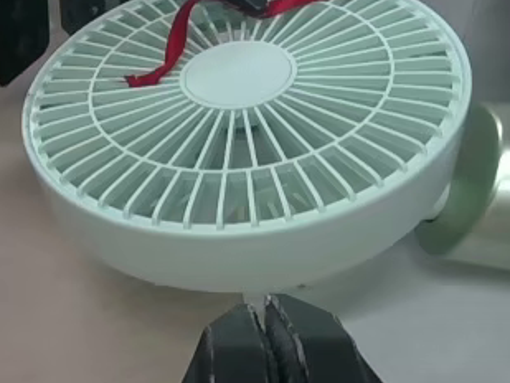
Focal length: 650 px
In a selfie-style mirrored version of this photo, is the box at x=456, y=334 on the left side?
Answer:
Yes
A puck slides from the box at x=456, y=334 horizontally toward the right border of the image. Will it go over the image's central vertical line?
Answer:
No
